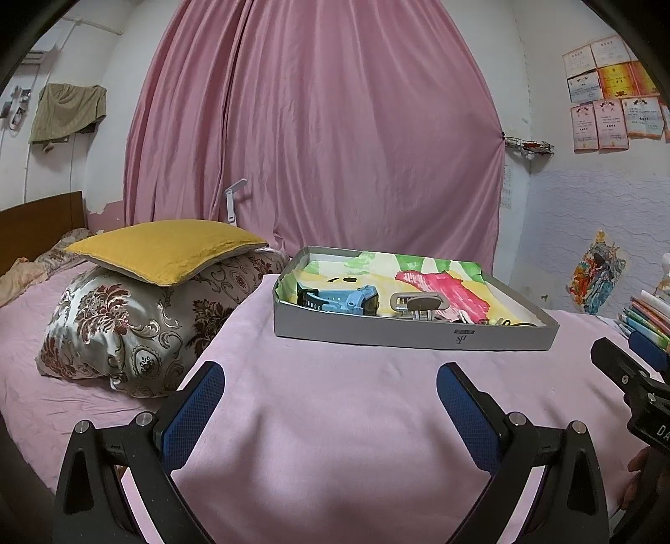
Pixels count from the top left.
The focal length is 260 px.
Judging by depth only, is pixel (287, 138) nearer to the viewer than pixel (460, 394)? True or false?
False
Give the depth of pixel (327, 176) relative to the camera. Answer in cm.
127.7 cm
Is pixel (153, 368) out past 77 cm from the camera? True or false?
False
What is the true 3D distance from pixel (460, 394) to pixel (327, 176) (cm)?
135.9 cm
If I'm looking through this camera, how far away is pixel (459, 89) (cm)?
97.9 cm
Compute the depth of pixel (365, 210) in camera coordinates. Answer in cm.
131.7 cm
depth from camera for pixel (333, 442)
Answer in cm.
13.4 cm
